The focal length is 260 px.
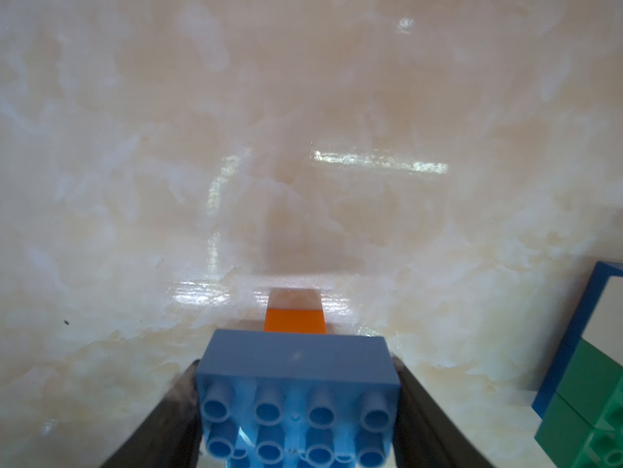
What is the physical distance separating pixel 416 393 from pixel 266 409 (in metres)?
0.041

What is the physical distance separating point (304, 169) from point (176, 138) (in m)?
0.061

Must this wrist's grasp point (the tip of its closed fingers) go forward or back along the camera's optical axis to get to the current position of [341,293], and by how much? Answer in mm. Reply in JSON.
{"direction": "forward", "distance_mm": 51}

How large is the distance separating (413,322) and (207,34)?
6.62 inches

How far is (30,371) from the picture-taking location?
14.4cm

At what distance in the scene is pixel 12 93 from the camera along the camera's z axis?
4.11 inches

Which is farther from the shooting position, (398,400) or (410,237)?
(410,237)

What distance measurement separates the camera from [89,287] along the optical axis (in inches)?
5.17

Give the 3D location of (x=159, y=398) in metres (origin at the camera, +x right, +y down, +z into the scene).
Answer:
(-0.095, 0.096, 0.157)

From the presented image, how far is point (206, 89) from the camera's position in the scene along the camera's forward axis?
0.112m

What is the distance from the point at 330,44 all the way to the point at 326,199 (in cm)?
6.2

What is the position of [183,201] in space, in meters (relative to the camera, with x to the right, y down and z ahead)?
(-0.064, -0.015, 0.124)

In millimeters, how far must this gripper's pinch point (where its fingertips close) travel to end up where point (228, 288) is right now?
62

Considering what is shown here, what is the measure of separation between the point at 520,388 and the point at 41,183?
288 millimetres

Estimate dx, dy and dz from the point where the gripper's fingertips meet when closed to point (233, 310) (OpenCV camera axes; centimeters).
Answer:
(-3.6, -1.0, 4.8)

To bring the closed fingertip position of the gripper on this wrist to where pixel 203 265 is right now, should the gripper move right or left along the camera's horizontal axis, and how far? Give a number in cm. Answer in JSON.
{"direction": "left", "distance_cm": 5.0}

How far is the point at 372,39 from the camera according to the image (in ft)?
0.372

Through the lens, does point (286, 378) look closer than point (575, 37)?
Yes

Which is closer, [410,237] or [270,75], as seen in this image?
[270,75]

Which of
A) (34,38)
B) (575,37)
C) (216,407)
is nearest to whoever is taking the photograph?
(216,407)

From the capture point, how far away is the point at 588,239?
0.149 metres

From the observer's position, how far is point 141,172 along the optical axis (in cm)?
11.8

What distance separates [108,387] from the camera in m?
0.151

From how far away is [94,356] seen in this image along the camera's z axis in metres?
0.144

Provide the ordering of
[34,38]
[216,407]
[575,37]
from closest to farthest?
1. [216,407]
2. [34,38]
3. [575,37]

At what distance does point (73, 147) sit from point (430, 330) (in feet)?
0.673

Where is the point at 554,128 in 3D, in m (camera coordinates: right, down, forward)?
(0.112, -0.046, 0.131)
